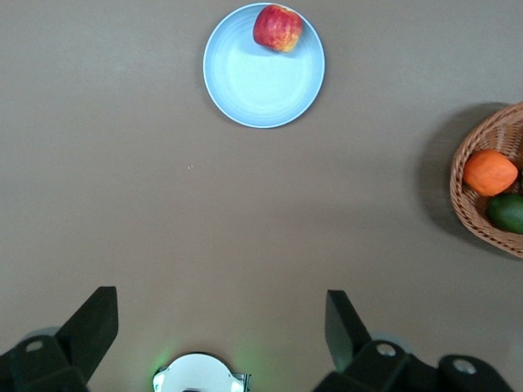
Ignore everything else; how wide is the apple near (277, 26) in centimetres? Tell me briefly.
Best guess: 7.1 cm.

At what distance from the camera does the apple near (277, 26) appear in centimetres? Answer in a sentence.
It's 52.0 cm away.

